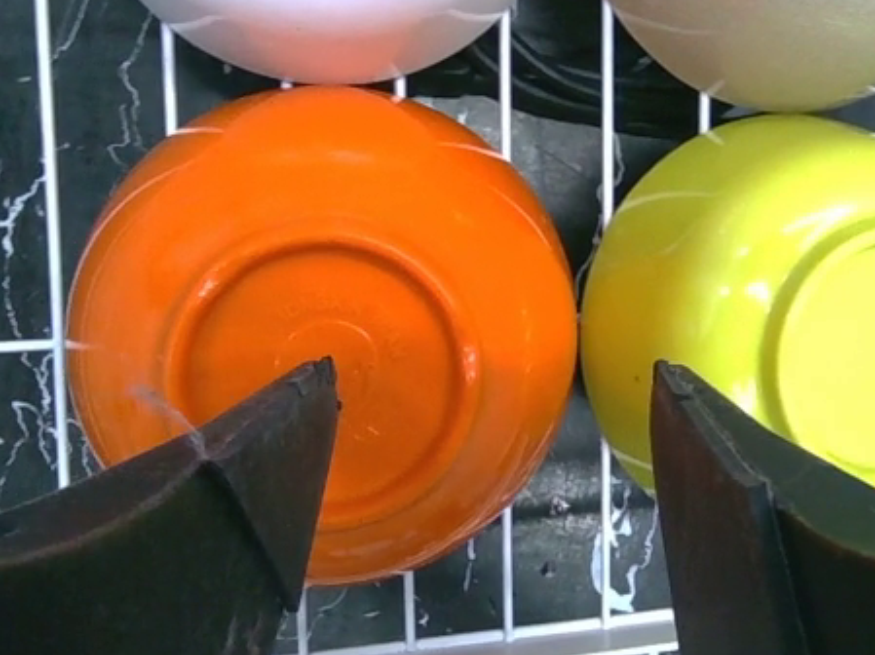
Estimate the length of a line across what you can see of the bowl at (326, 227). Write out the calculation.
True size: about 10.1 cm
Edge pixels: (112, 197), (547, 445)
Size in pixels = sqrt((547 - 112)^2 + (445 - 197)^2) = 501 px
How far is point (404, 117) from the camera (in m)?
0.18
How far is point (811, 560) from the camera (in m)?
0.07
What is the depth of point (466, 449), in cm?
15.8
